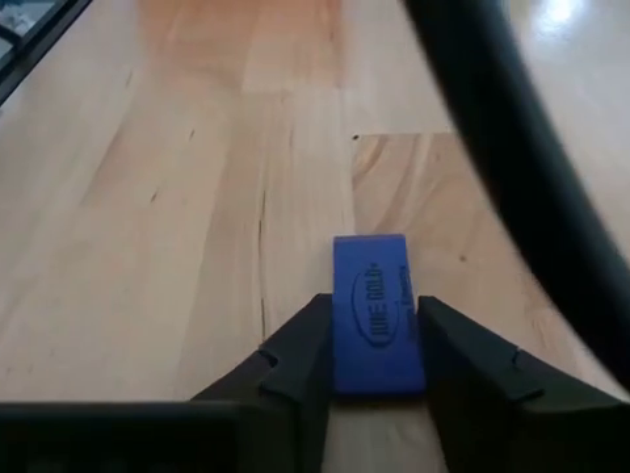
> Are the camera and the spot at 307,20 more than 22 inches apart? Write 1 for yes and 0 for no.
0
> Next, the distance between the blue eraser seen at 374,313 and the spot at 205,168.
Measured in 3D, the distance from the blue eraser seen at 374,313 to the spot at 205,168 is 3.4 inches.
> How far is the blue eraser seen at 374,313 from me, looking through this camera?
The picture puts the blue eraser seen at 374,313 at a depth of 4.2 inches.
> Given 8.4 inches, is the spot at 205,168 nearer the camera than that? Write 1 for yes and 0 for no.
1
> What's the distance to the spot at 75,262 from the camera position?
Measured from the camera, the spot at 75,262 is 5.2 inches away.
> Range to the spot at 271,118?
The spot at 271,118 has a depth from the camera of 6.8 inches.
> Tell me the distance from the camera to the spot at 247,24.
The camera sees the spot at 247,24 at a depth of 9.0 inches.
